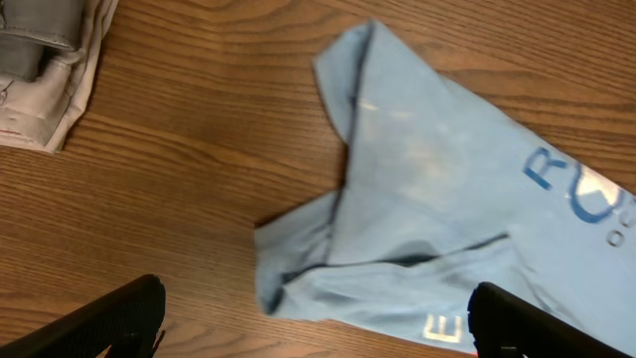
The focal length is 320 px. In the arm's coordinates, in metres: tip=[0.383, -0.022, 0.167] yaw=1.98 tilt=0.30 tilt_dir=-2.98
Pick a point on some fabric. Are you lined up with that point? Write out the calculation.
Fabric: at (467, 207)
Going straight down, the gripper lands at: (301, 185)
Error right in the picture ≈ 0.133 m
Error up in the picture ≈ -0.015 m
Picture right, in the arm's axes = (cos(yaw), sin(yaw)) = (cos(1.98), sin(1.98)) = (-0.398, 0.917)
Picture up, in the arm's axes = (-sin(yaw), cos(yaw)) = (-0.917, -0.398)
Move = error right × picture right + error up × picture up = 0.133 × (-0.398, 0.917) + (-0.015) × (-0.917, -0.398) = (-0.039, 0.128) m
New position = tip + move = (0.383, -0.022) + (-0.039, 0.128) = (0.344, 0.106) m
Distance to move = √((-0.039)² + 0.128²) = 0.134 m
Lined up (within 0.02 m)? 0.134 ≥ 0.02, so no
